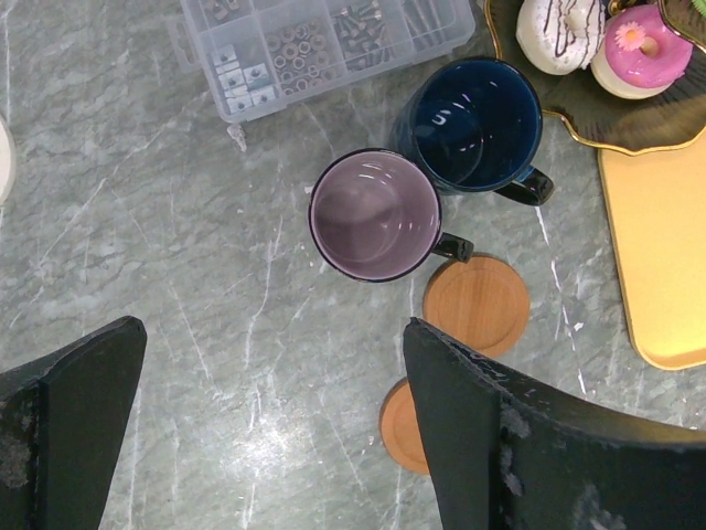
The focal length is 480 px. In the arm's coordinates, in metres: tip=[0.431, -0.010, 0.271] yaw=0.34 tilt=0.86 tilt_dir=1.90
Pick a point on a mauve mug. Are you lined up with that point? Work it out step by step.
Mauve mug: at (374, 212)
Going straight down, the gripper lands at: (279, 280)
Gap right in the picture ≈ 0.079 m
Gap up in the picture ≈ 0.057 m
Picture right, in the arm's axes = (cos(yaw), sin(yaw)) = (cos(0.34), sin(0.34)) = (0.943, 0.333)
Picture up, in the arm's axes = (-sin(yaw), cos(yaw)) = (-0.333, 0.943)
Move = gap right × picture right + gap up × picture up = 0.079 × (0.943, 0.333) + 0.057 × (-0.333, 0.943) = (0.056, 0.080) m
Target = tip + move = (0.431, -0.010) + (0.056, 0.080) = (0.487, 0.070) m
Distance to move = √(0.056² + 0.080²) = 0.098 m
Lined up (within 0.02 m)? 0.098 ≥ 0.02, so no
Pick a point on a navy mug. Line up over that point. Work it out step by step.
Navy mug: at (468, 122)
Going straight down, the gripper lands at: (279, 280)
Gap right in the picture ≈ 0.153 m
Gap up in the picture ≈ 0.132 m
Picture right, in the arm's axes = (cos(yaw), sin(yaw)) = (cos(0.34), sin(0.34)) = (0.943, 0.333)
Picture up, in the arm's axes = (-sin(yaw), cos(yaw)) = (-0.333, 0.943)
Move = gap right × picture right + gap up × picture up = 0.153 × (0.943, 0.333) + 0.132 × (-0.333, 0.943) = (0.100, 0.175) m
Target = tip + move = (0.431, -0.010) + (0.100, 0.175) = (0.531, 0.165) m
Distance to move = √(0.100² + 0.175²) = 0.202 m
Already lined up (within 0.02 m)? 0.202 ≥ 0.02, so no
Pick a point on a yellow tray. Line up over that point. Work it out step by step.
Yellow tray: at (682, 193)
Going straight down, the gripper lands at: (279, 280)
Gap right in the picture ≈ 0.342 m
Gap up in the picture ≈ 0.077 m
Picture right, in the arm's axes = (cos(yaw), sin(yaw)) = (cos(0.34), sin(0.34)) = (0.943, 0.333)
Picture up, in the arm's axes = (-sin(yaw), cos(yaw)) = (-0.333, 0.943)
Move = gap right × picture right + gap up × picture up = 0.342 × (0.943, 0.333) + 0.077 × (-0.333, 0.943) = (0.297, 0.186) m
Target = tip + move = (0.431, -0.010) + (0.297, 0.186) = (0.728, 0.176) m
Distance to move = √(0.297² + 0.186²) = 0.350 m
Already lined up (within 0.02 m)? 0.350 ≥ 0.02, so no
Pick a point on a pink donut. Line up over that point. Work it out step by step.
Pink donut: at (650, 72)
Going straight down, the gripper lands at: (279, 280)
Gap right in the picture ≈ 0.282 m
Gap up in the picture ≈ 0.163 m
Picture right, in the arm's axes = (cos(yaw), sin(yaw)) = (cos(0.34), sin(0.34)) = (0.943, 0.333)
Picture up, in the arm's axes = (-sin(yaw), cos(yaw)) = (-0.333, 0.943)
Move = gap right × picture right + gap up × picture up = 0.282 × (0.943, 0.333) + 0.163 × (-0.333, 0.943) = (0.212, 0.248) m
Target = tip + move = (0.431, -0.010) + (0.212, 0.248) = (0.643, 0.238) m
Distance to move = √(0.212² + 0.248²) = 0.326 m
Already lined up (within 0.02 m)? 0.326 ≥ 0.02, so no
